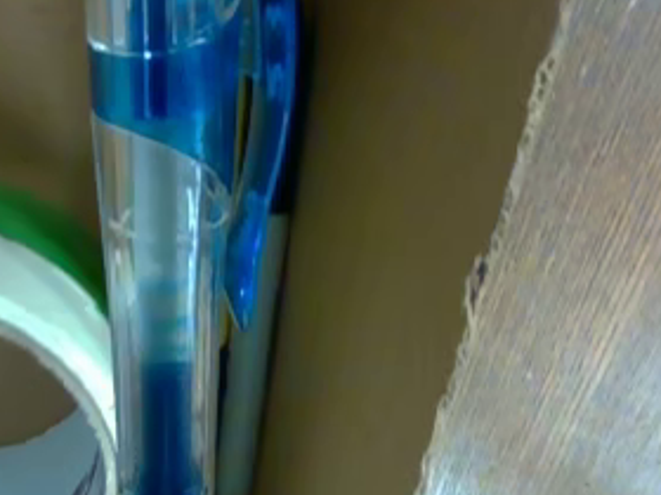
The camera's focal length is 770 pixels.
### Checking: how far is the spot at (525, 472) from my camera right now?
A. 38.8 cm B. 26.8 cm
B

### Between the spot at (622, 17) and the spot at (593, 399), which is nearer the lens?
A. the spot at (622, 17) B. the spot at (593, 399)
A

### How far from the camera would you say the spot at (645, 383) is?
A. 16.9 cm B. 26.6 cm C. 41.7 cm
B

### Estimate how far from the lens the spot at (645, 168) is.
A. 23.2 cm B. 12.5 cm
A

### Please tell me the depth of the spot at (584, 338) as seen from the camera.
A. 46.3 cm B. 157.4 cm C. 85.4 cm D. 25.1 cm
D

